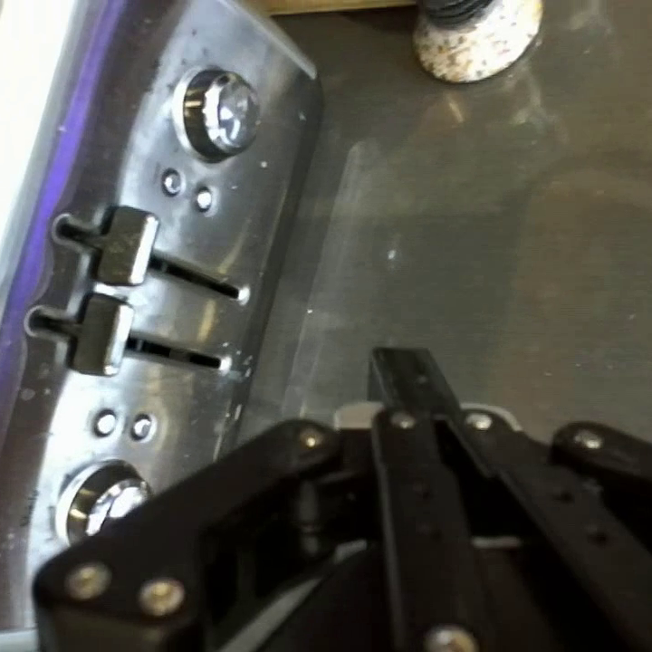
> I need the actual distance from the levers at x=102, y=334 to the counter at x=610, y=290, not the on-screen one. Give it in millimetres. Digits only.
209
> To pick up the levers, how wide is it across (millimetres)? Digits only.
20
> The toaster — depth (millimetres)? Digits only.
224
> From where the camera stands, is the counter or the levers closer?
levers
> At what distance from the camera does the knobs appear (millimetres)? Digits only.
276
